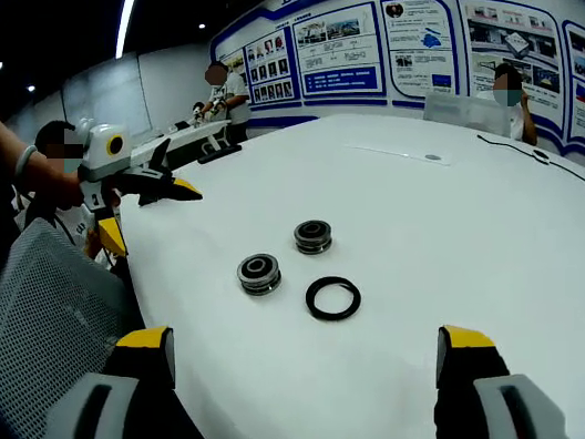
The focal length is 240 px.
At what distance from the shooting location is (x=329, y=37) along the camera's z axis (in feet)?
6.379

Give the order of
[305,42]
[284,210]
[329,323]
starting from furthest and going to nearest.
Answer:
[305,42] → [284,210] → [329,323]

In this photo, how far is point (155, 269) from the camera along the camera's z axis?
0.269 metres

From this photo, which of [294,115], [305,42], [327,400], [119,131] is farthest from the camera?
[294,115]

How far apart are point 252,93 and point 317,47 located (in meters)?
1.456

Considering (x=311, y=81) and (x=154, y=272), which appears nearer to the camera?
(x=154, y=272)

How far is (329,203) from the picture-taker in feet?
1.129

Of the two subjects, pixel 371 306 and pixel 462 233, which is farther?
pixel 462 233

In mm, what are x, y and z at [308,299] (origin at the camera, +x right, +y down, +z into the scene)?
(13, 70, 196)

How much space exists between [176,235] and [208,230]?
0.057 m

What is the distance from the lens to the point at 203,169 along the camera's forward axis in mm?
644

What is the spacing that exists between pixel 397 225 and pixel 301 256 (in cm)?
12.5

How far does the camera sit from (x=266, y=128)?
341.1 centimetres

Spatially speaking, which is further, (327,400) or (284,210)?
(284,210)

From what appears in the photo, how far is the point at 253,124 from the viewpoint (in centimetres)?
359.2

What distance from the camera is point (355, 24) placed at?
1.675 meters

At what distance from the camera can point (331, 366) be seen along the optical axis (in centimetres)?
14.2

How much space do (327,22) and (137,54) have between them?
329.2 cm

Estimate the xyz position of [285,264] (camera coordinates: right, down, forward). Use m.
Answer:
(-0.008, 0.047, 0.245)

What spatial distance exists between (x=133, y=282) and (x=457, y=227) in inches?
16.66

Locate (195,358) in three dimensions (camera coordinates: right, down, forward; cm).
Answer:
(-8.2, 11.5, 15.9)

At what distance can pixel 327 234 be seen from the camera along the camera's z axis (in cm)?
24.9

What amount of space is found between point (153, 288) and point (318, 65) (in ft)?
9.059
